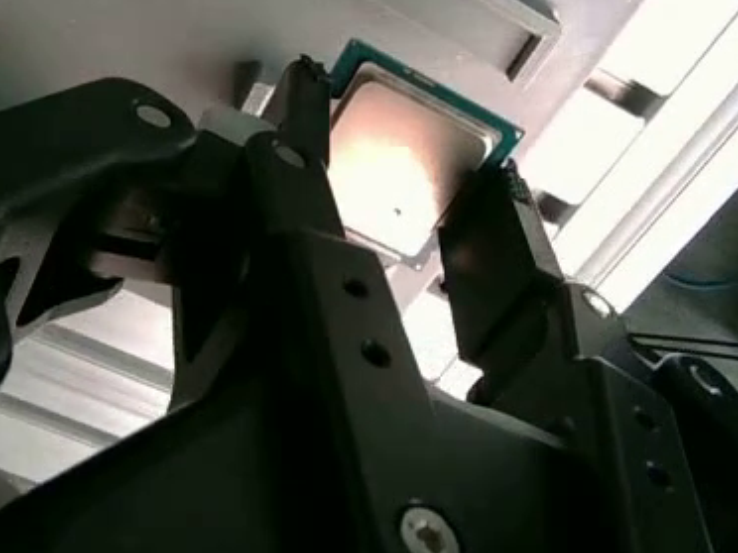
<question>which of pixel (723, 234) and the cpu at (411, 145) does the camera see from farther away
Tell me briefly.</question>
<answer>From the camera's viewpoint, the farther of pixel (723, 234) and the cpu at (411, 145) is pixel (723, 234).</answer>
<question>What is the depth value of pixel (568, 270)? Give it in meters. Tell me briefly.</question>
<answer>Relative to the camera, pixel (568, 270) sits at a depth of 0.246 meters.</answer>
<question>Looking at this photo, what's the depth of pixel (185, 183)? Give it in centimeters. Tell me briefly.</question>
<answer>From the viewpoint of this photo, pixel (185, 183) is 11.0 centimeters away.</answer>
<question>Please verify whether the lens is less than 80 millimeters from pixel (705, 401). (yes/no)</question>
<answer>no</answer>
